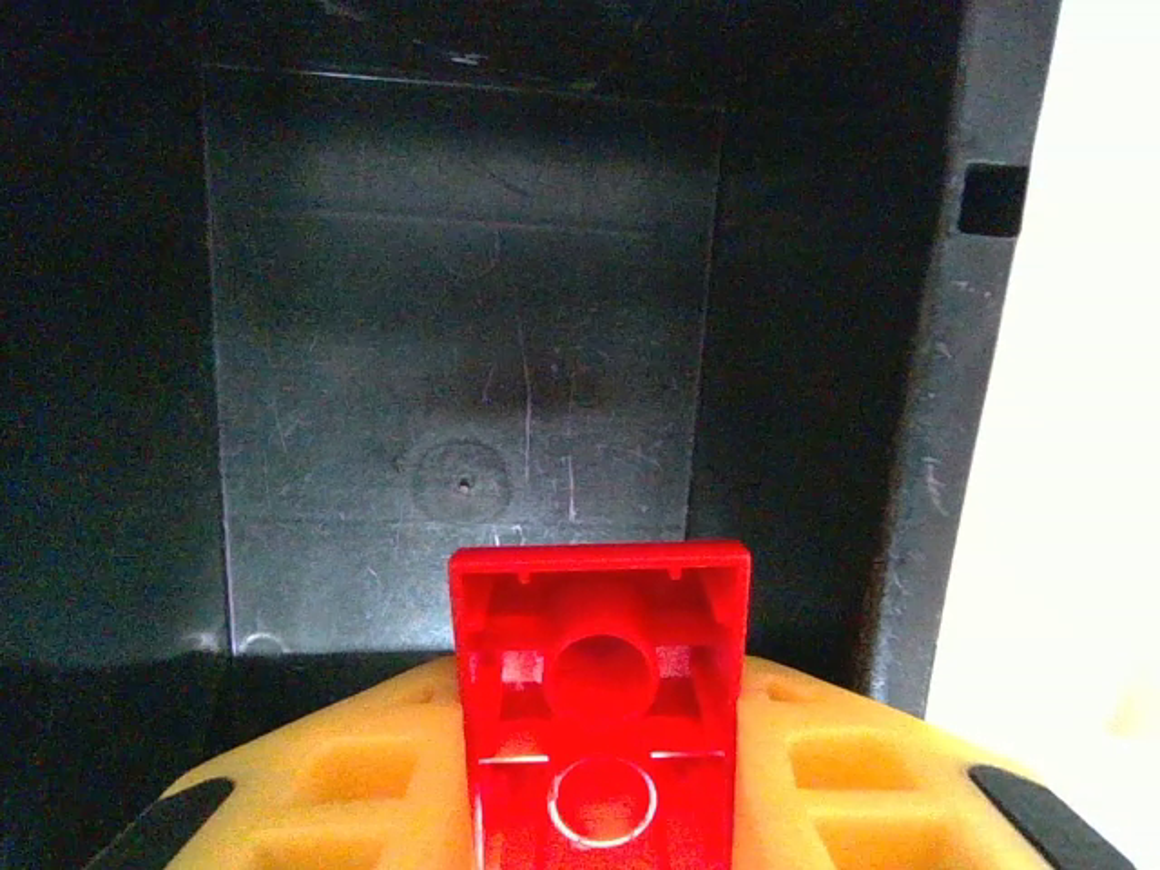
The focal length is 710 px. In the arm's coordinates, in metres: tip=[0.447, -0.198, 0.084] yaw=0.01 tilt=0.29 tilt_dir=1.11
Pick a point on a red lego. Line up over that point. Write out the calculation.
Red lego: at (602, 651)
Going straight down, the gripper lands at: (599, 694)
Gap right in the picture ≈ -0.001 m
Gap up in the picture ≈ 0.015 m
Picture right, in the arm's axes = (cos(yaw), sin(yaw)) = (cos(0.01), sin(0.01)) = (1.000, 0.010)
Picture up, in the arm's axes = (-sin(yaw), cos(yaw)) = (-0.010, 1.000)
Move = gap right * picture right + gap up * picture up = -0.001 * (1.000, 0.010) + 0.015 * (-0.010, 1.000) = (-0.001, 0.015) m
New position = tip + move = (0.447, -0.198) + (-0.001, 0.015) = (0.446, -0.183) m
Length of the move = sqrt((-0.001)^2 + 0.015^2) = 0.015 m
Lined up already (within 0.02 m)? 0.015 < 0.02, so yes
